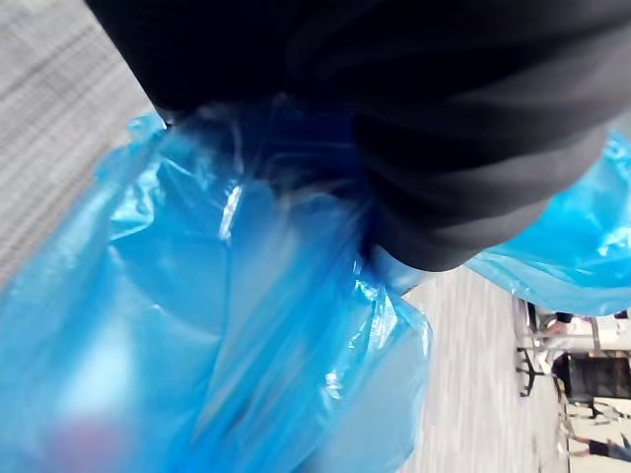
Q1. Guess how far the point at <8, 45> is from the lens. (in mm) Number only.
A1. 450

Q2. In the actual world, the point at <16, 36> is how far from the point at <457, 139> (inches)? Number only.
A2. 28.3

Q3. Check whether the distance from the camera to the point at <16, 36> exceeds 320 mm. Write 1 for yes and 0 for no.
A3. 1

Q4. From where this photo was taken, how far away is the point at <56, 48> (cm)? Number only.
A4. 49.9

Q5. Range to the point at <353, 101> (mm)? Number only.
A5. 69

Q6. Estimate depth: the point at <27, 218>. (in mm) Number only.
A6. 447

